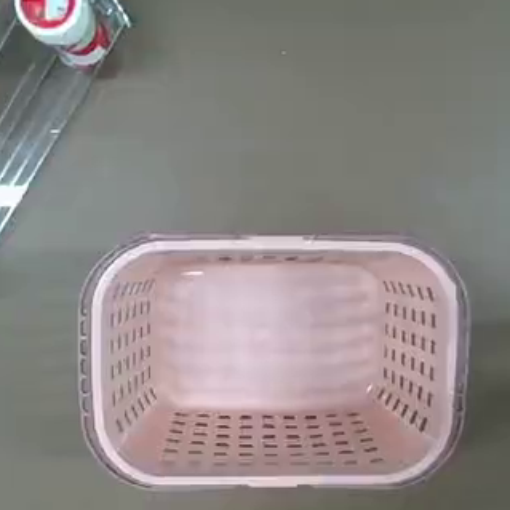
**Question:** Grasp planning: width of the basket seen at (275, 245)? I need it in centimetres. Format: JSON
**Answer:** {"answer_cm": 19.8}

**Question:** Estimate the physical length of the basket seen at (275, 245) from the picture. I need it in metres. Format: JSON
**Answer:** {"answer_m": 0.298}

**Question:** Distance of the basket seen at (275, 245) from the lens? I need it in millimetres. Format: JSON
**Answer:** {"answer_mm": 475}

